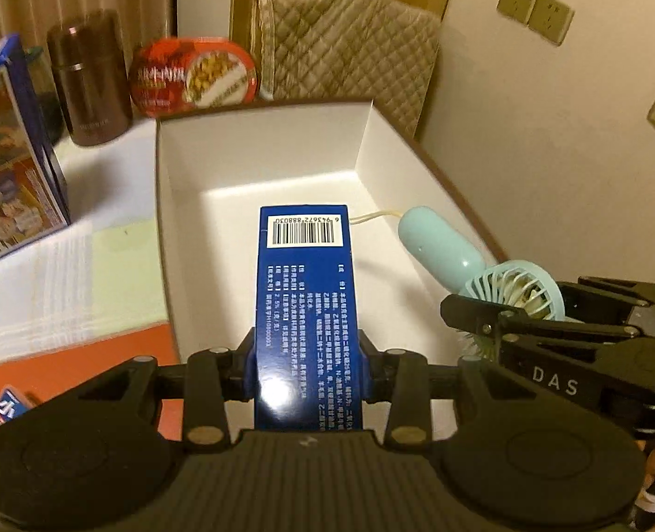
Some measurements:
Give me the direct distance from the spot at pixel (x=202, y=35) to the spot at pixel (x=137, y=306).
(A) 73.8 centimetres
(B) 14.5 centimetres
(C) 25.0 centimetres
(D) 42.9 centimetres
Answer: A
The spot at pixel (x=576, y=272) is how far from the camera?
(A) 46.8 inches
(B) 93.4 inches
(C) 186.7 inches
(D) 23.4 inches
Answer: D
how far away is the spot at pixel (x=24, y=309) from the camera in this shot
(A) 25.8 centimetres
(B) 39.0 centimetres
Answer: A
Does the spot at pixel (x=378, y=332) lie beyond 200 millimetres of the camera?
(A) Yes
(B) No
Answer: A
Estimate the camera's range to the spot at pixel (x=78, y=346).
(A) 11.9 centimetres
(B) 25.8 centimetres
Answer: B
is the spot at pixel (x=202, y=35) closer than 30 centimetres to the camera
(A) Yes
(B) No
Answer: B
